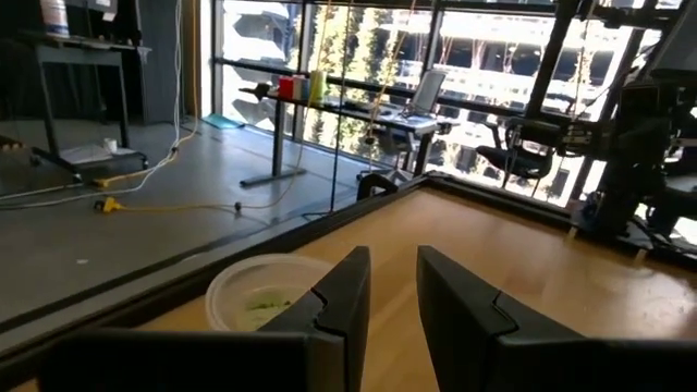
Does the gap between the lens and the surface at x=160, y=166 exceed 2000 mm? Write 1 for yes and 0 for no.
1

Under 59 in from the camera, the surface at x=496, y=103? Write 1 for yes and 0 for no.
0

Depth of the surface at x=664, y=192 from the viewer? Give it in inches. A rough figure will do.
Roughly 34 in.

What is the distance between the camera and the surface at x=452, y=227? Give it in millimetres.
I'd say 621 mm.

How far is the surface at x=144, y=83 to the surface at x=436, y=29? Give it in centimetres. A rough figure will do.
Roughly 323 cm.

